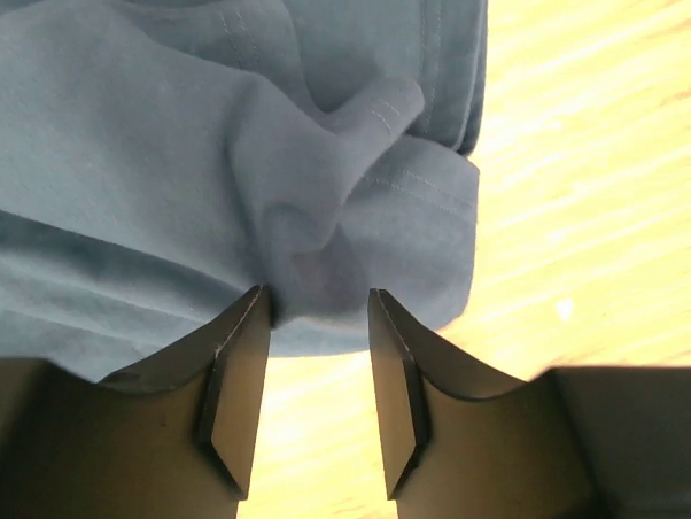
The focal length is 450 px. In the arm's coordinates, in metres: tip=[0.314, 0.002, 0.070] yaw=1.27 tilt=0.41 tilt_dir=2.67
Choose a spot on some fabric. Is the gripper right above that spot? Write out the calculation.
Fabric: pixel (167, 154)
Going straight down, the gripper lands at: (316, 296)
Error right in the picture ≈ -0.045 m
Error up in the picture ≈ 0.046 m
Picture right, in the arm's axes = (cos(yaw), sin(yaw)) = (cos(1.27), sin(1.27)) = (0.296, 0.955)
Picture up, in the arm's axes = (-sin(yaw), cos(yaw)) = (-0.955, 0.296)
Move = error right · picture right + error up · picture up = -0.045 · (0.296, 0.955) + 0.046 · (-0.955, 0.296) = (-0.057, -0.029) m
Goal = tip + move = (0.314, 0.002) + (-0.057, -0.029) = (0.257, -0.027) m
Length of the move = √((-0.057)² + (-0.029)²) = 0.064 m
Lined up (within 0.02 m)? 0.064 ≥ 0.02, so no
